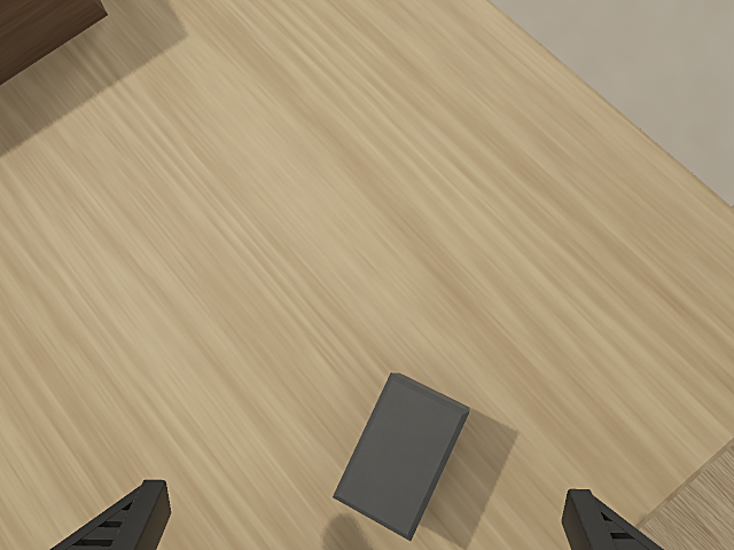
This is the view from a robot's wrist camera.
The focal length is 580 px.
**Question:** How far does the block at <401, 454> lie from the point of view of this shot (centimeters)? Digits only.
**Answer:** 15.1

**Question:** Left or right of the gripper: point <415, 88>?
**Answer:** right

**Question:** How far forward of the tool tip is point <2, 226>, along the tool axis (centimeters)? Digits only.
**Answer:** 10.1

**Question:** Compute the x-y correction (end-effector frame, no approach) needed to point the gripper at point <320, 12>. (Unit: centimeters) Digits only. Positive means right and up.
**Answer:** -1.8, 10.2

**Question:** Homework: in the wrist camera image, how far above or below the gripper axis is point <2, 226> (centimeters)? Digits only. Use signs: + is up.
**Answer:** 3.0

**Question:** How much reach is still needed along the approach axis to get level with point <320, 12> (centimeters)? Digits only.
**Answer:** 12.7

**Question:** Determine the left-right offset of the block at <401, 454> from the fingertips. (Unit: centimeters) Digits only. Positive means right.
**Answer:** 0.9

